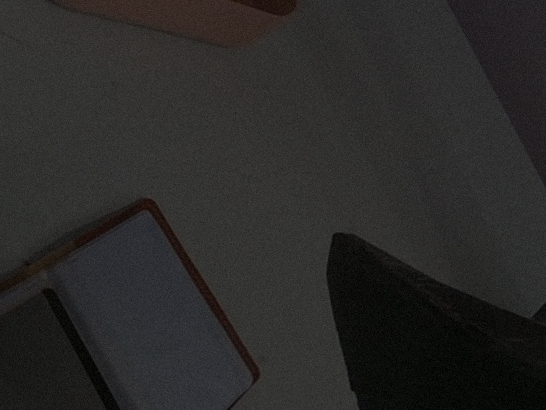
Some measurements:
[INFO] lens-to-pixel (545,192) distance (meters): 0.72
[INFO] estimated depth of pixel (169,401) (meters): 0.26
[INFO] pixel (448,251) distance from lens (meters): 0.52
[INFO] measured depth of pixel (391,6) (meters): 0.62
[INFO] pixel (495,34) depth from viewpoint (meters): 0.78
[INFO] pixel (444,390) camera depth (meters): 0.10
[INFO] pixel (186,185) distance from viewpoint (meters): 0.33
